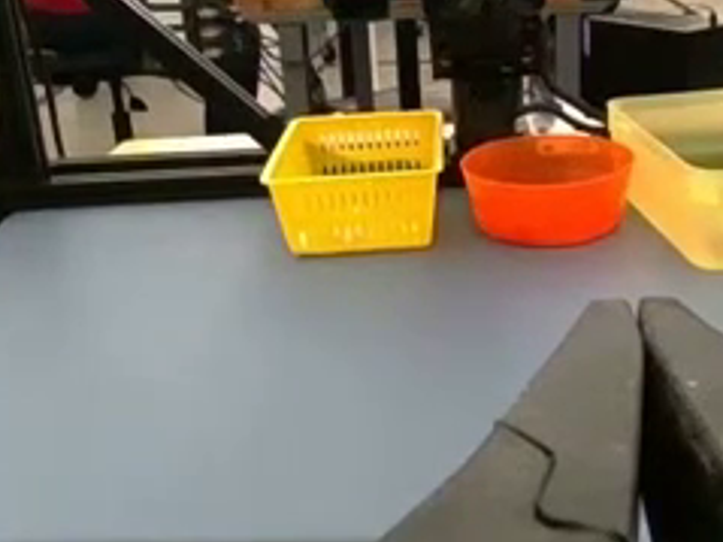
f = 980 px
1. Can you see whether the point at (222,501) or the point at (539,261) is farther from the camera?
The point at (539,261)
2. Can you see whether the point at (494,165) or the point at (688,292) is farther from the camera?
The point at (494,165)
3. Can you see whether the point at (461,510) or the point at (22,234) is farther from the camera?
The point at (22,234)
